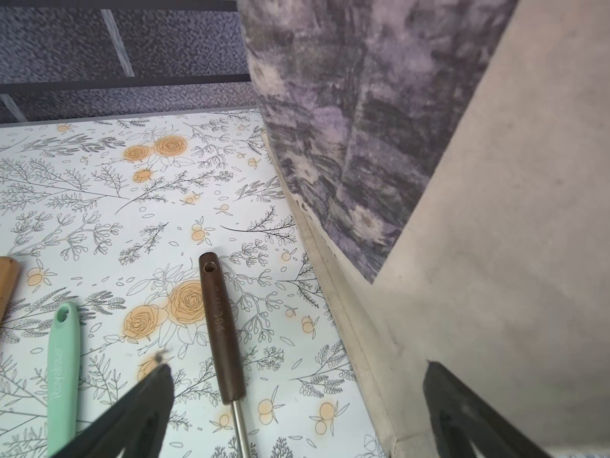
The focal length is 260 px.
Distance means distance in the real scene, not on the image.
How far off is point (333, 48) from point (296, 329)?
7.70 inches

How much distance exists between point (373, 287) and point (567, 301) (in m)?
0.098

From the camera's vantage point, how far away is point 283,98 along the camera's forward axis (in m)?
0.133

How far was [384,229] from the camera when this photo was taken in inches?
5.42

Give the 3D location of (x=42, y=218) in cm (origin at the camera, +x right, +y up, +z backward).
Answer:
(-26.5, 1.0, -24.8)

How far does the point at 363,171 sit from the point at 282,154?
70 mm

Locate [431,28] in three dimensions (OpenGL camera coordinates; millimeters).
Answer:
(36, 54, -76)

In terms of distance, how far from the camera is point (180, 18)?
0.329m

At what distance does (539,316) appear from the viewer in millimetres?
85

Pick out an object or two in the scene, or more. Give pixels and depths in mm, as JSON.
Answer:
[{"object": "tote bag", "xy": [481, 199], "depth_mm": 88}]

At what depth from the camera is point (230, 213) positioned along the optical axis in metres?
0.284

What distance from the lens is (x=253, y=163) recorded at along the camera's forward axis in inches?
13.08

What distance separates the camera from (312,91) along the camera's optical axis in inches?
4.76

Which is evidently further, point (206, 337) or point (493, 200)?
point (206, 337)

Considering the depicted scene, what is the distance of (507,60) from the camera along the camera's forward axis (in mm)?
67

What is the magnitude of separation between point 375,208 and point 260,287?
0.147m

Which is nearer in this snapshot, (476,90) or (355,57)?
(476,90)

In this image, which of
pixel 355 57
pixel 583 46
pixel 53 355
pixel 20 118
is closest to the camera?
pixel 583 46
